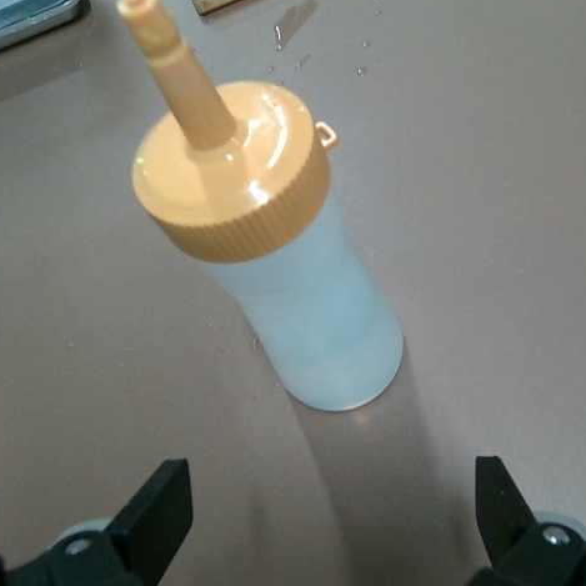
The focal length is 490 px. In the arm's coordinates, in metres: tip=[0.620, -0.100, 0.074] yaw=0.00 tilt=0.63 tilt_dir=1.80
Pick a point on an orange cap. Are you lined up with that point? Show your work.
Orange cap: at (231, 170)
Spot straight below the gripper: (371, 487)
Gap right in the image: about -0.010 m
Gap up in the image: about 0.062 m
Image right, in the arm's axes = (cos(yaw), sin(yaw)) = (cos(0.00), sin(0.00)) = (1.000, 0.000)
Image up, in the arm's axes = (-sin(yaw), cos(yaw)) = (0.000, 1.000)
Move = gap right * image right + gap up * image up = -0.010 * (1.000, 0.000) + 0.062 * (0.000, 1.000) = (-0.010, 0.062) m
Target = tip + move = (0.620, -0.100) + (-0.010, 0.062) = (0.610, -0.038) m
Distance to move = sqrt((-0.010)^2 + 0.062^2) = 0.063 m
Lined up (within 0.02 m)? 0.063 >= 0.02, so no
